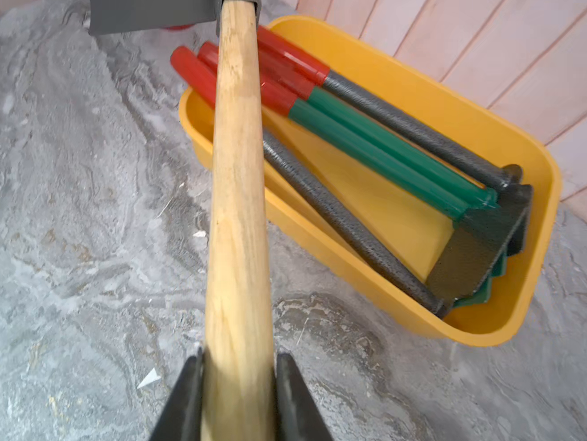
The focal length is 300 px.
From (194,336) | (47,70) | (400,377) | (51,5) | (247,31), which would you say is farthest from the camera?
(51,5)

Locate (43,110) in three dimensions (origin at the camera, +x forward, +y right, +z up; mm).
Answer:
(336, -327, 135)

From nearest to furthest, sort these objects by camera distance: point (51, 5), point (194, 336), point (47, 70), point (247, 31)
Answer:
point (247, 31) < point (194, 336) < point (47, 70) < point (51, 5)

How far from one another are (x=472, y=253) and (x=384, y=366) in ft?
0.413

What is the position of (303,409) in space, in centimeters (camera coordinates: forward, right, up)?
(7.4, 0.2, -4.1)

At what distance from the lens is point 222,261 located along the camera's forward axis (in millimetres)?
99

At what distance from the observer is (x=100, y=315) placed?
259mm

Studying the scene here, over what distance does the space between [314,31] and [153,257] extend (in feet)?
1.101

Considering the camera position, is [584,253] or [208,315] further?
[584,253]

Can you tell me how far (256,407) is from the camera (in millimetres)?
80

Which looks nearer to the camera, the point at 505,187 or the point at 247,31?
the point at 247,31

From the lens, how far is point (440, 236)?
14.71 inches

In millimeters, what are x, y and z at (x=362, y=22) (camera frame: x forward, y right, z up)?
(507, 111, 306)

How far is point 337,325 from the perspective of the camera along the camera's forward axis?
0.308 m

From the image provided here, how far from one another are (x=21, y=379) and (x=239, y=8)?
0.326 m

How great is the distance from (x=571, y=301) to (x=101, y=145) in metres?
0.549

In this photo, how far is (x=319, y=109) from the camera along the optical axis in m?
0.339

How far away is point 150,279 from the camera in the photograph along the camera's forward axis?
0.283 metres

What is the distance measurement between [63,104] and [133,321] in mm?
292

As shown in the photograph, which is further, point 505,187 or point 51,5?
point 51,5

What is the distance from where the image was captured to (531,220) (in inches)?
12.92

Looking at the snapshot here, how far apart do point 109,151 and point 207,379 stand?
0.341 meters

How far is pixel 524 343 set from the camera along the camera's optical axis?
13.47 inches
